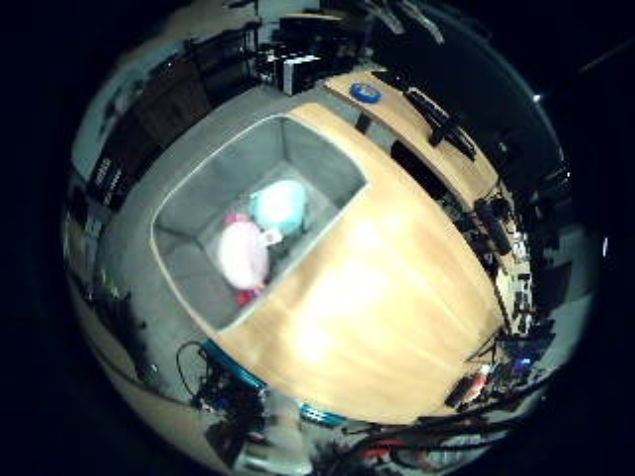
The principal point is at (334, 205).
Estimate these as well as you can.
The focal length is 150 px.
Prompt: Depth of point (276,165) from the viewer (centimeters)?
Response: 36.9

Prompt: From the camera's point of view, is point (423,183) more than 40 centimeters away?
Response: Yes

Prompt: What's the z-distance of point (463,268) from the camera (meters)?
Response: 0.416

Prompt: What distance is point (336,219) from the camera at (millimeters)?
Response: 206

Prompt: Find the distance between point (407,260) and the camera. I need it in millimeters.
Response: 383

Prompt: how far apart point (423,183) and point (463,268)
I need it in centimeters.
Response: 54.1

